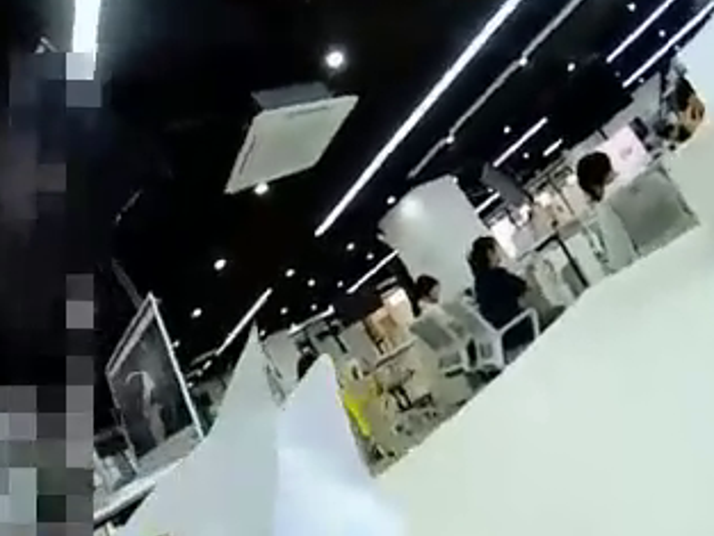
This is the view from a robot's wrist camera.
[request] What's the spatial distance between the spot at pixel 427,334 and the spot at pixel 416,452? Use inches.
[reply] 134.9 inches
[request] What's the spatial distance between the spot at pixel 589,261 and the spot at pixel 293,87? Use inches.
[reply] 117.1 inches
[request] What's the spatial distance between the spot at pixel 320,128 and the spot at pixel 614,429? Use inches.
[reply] 142.9 inches
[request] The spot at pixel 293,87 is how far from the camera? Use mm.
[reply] 3424 millimeters
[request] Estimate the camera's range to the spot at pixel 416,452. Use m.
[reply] 0.607 meters
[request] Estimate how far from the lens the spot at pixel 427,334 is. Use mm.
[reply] 3982 millimeters
